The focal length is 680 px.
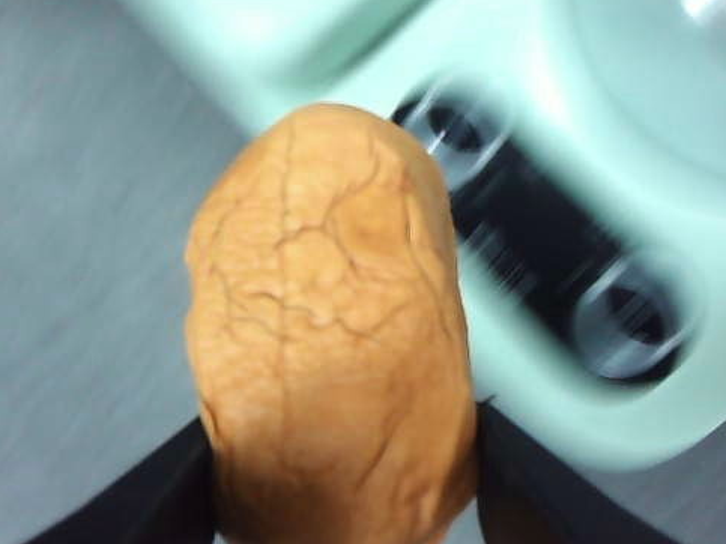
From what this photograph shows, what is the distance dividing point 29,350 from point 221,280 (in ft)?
0.781

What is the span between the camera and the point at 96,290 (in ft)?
0.999

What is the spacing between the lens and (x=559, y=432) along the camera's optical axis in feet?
0.785

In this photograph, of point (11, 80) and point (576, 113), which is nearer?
point (576, 113)

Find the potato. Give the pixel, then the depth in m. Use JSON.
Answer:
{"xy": [331, 358], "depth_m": 0.097}

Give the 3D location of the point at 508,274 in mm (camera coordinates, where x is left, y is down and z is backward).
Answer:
(-52, 1, -245)

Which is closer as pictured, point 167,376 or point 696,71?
point 696,71

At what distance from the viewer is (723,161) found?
0.224 meters

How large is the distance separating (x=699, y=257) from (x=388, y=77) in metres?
0.131

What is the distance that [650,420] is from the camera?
0.785 ft

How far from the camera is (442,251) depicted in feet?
0.354

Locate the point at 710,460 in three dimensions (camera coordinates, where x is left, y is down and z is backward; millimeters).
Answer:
(-145, 79, -290)

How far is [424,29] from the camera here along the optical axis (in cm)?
26.1

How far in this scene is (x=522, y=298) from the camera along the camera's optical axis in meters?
0.244

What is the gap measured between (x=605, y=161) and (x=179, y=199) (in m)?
0.183

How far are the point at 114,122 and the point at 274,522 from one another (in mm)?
265

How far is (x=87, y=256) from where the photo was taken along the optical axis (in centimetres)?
30.7
